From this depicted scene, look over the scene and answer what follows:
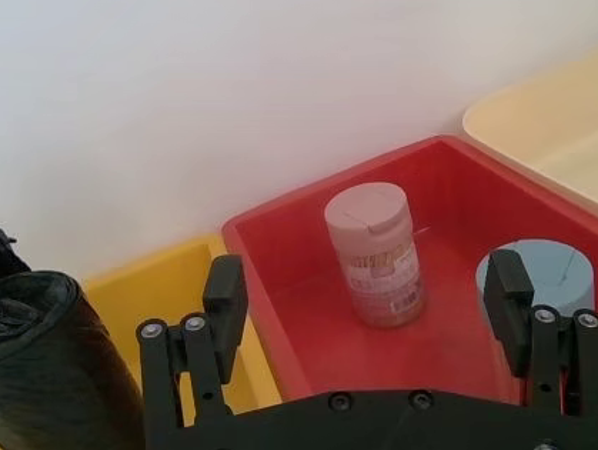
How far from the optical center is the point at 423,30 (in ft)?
1.42

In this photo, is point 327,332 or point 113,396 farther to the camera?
point 327,332

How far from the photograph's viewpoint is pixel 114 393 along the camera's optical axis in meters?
0.19

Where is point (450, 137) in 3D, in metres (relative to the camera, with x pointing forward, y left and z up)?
(0.415, -0.114, 0.066)

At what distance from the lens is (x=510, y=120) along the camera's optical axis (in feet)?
1.52

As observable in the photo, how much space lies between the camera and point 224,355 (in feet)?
0.50

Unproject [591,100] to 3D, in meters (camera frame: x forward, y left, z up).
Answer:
(0.491, -0.268, 0.114)

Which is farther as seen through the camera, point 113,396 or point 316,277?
point 316,277

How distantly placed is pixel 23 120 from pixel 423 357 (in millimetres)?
277

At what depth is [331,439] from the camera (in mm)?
111

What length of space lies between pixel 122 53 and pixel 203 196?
4.25 inches

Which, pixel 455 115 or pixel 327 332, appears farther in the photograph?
pixel 455 115

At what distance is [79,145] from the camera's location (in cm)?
36.3

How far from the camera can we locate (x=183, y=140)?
1.272 ft

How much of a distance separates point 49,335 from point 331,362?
0.21 meters

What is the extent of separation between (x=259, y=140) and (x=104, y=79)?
0.11 m

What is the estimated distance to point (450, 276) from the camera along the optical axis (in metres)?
0.39

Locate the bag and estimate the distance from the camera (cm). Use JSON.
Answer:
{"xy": [37, 406], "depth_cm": 17.2}
